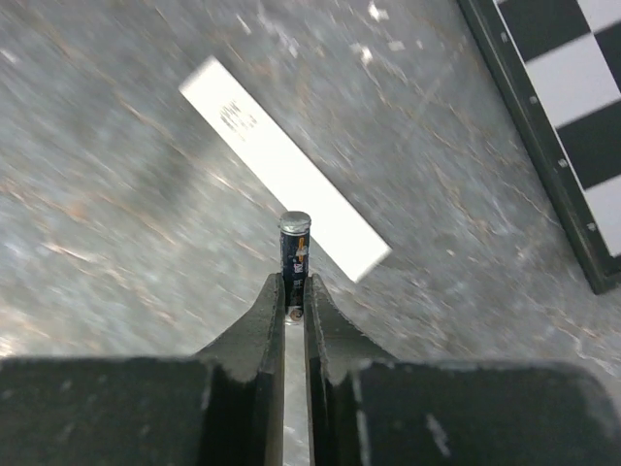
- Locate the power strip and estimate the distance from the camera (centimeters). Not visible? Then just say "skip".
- skip
